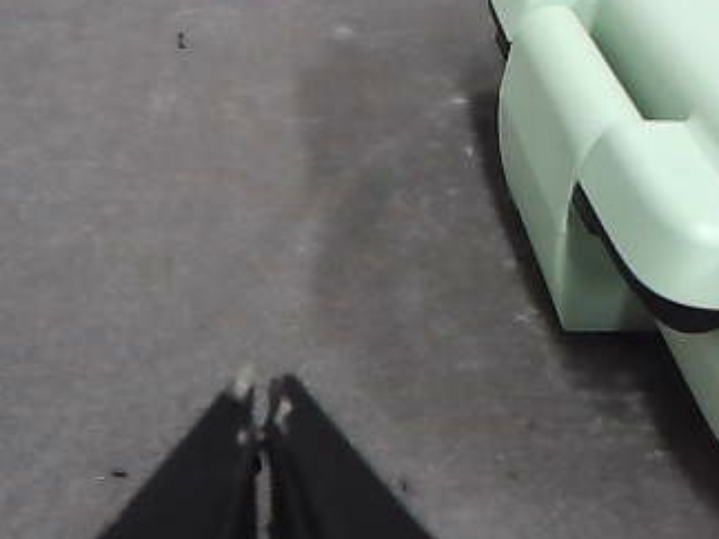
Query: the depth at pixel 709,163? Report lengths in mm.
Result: Its depth is about 244 mm.
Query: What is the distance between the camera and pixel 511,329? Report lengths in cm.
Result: I'd say 31.4 cm.
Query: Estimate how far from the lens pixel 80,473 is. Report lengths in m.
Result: Somewhere near 0.259 m.
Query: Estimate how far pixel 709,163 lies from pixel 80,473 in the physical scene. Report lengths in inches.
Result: Around 6.8 in, point to point.
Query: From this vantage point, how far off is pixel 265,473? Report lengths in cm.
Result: Close to 25.7 cm.
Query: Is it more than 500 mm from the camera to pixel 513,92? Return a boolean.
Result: False
